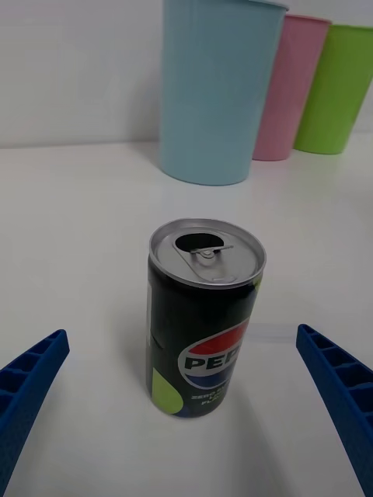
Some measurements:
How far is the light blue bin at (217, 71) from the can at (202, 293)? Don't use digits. thirty-five centimetres
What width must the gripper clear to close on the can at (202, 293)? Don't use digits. five centimetres
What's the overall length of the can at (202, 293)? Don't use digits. eleven centimetres
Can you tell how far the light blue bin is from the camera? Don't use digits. thirty-seven centimetres
